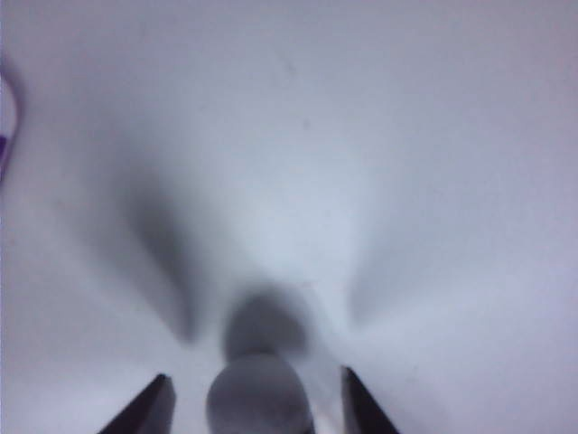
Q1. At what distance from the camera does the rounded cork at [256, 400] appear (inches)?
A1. 3.8 inches.

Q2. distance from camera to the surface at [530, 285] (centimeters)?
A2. 11.2 centimeters.

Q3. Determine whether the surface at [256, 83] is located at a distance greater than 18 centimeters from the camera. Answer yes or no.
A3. No.

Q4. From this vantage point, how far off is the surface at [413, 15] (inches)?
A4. 3.6 inches.

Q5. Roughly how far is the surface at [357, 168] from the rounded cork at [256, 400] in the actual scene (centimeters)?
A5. 6.0 centimeters.

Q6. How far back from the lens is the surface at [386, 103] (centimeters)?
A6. 9.6 centimeters.

